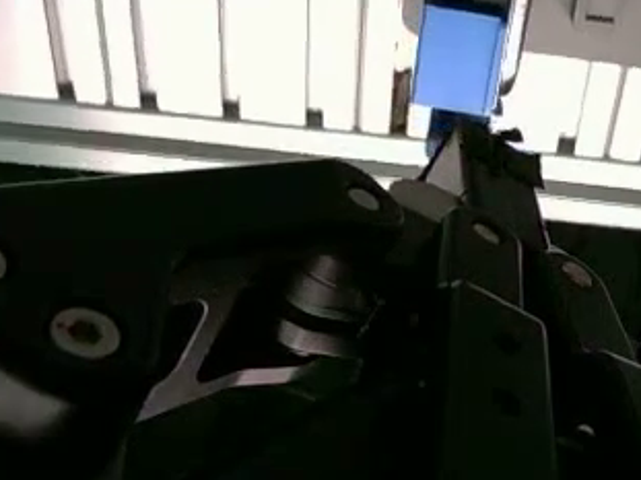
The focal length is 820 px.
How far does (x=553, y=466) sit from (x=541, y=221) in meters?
0.073

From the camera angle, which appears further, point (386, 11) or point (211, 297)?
point (386, 11)

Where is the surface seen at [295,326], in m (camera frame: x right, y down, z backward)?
(-0.003, 0.012, -0.110)

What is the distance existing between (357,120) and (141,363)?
32.3cm

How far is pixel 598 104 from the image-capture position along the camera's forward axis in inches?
14.12

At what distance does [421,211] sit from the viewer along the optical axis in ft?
0.433

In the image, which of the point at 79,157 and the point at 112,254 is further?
the point at 79,157

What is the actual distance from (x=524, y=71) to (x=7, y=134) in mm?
254

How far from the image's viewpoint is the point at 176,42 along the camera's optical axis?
38.3 cm

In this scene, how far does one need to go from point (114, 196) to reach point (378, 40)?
0.287m

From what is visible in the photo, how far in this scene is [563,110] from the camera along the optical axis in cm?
36.4

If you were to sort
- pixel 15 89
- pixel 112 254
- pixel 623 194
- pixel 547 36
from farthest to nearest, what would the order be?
1. pixel 15 89
2. pixel 623 194
3. pixel 547 36
4. pixel 112 254

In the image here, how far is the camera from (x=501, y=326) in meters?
0.095

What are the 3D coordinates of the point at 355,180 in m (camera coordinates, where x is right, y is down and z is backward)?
(0.005, -0.008, -0.116)

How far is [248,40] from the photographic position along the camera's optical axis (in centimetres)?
37.5

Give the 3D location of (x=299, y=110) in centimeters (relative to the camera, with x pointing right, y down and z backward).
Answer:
(-0.9, -6.1, -38.8)

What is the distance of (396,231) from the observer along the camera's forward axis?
0.111 m

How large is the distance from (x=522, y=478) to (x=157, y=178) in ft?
0.178

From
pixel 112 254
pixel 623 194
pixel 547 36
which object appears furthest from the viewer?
pixel 623 194

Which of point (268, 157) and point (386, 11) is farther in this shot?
point (268, 157)

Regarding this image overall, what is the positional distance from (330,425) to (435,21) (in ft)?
0.442

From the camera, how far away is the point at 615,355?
10.0 centimetres

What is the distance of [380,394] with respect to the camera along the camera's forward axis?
0.089 metres
